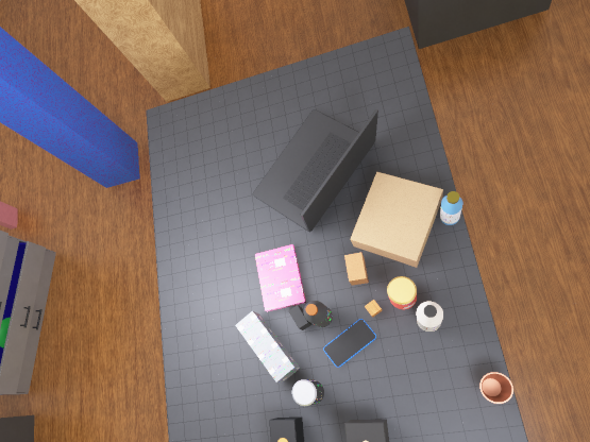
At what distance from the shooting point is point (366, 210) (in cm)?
145.0

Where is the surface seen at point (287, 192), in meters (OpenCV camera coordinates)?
(-0.025, -0.090, 1.599)

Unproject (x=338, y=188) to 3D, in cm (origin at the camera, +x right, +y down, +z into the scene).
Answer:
(13.0, -9.8, 152.9)

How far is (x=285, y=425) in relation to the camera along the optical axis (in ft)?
4.301

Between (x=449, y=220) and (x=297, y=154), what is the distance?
512 mm

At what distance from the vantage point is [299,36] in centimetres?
266.9

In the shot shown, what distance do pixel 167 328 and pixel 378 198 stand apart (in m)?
0.778

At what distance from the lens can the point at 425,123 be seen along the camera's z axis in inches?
62.04

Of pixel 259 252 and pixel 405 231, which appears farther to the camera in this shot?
pixel 259 252

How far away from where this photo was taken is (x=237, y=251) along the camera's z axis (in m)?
1.593

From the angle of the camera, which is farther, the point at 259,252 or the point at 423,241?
the point at 259,252

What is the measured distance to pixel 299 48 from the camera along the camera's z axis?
2.647 m

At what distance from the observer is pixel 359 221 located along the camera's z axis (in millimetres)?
1445

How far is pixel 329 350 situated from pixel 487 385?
41.0cm

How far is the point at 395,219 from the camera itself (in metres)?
1.423

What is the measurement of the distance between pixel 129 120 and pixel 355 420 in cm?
212.5
